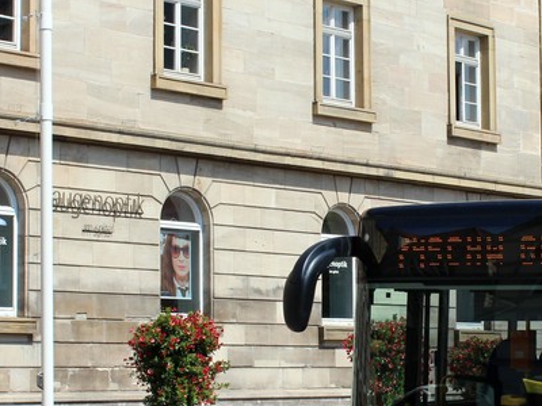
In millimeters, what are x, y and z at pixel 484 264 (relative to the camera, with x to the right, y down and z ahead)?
(1381, 400, 10362)

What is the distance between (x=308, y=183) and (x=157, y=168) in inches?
119

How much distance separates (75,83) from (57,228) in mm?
2005

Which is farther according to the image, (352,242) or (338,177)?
(338,177)

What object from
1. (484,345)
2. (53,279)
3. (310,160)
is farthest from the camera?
(310,160)

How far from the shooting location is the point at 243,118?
24.2 meters

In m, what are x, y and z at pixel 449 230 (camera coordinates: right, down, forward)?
(1.17, 0.18, 10.51)

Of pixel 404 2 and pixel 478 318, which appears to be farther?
pixel 404 2

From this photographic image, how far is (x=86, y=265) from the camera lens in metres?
22.0

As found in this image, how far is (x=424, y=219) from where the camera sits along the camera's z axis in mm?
10615

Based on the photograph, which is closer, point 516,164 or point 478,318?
point 478,318

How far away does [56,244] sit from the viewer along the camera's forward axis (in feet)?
71.1

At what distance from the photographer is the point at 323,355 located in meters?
25.2

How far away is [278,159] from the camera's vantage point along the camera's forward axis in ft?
80.0

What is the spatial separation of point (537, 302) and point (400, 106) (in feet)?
54.9

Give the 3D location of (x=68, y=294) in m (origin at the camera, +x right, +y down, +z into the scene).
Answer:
(-2.68, 1.22, 21.79)

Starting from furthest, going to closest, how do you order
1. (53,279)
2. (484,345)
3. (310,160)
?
(310,160), (53,279), (484,345)

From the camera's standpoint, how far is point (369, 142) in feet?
85.5

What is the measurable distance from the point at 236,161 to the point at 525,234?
13.9 metres

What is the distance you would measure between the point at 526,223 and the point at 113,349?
42.0 feet

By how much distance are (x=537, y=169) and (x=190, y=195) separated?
8004mm

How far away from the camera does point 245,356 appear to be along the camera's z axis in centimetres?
2417

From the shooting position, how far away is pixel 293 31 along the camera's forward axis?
82.2 feet
